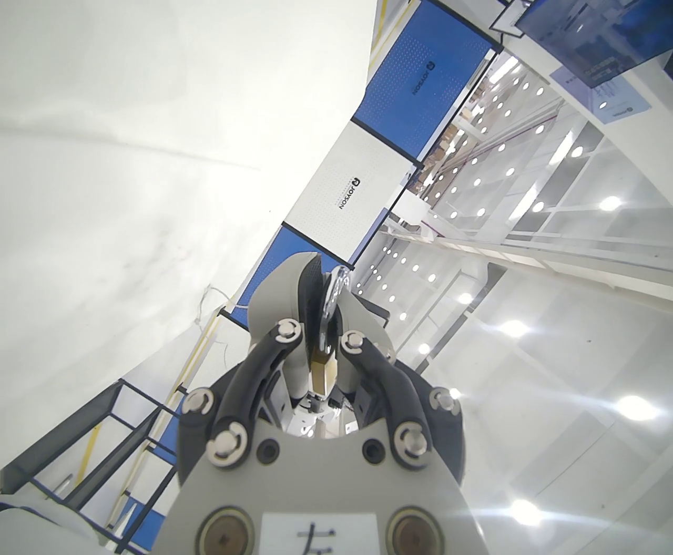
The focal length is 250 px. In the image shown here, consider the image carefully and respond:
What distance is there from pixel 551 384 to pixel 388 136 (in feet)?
15.723

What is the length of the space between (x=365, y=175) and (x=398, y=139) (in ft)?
1.782

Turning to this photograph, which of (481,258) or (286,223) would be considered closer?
(286,223)

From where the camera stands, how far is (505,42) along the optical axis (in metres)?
2.384

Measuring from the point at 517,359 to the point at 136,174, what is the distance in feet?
20.217

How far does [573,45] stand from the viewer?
1565 mm

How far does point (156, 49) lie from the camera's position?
0.113 m

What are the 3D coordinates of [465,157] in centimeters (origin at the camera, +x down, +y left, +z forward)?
(-348.0, -400.3, 712.9)

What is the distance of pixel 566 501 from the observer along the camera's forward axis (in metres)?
3.022

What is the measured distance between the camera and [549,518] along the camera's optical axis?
309.5cm

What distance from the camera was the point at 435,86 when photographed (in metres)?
2.658

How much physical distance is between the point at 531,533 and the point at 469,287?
4.771 m

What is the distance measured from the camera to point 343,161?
115.28 inches

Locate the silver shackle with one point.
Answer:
[324, 328]

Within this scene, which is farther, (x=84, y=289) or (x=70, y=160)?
(x=84, y=289)

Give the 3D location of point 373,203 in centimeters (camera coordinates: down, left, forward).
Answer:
(-88.6, -54.9, 300.0)

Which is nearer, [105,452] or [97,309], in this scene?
[97,309]

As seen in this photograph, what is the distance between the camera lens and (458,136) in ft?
23.548
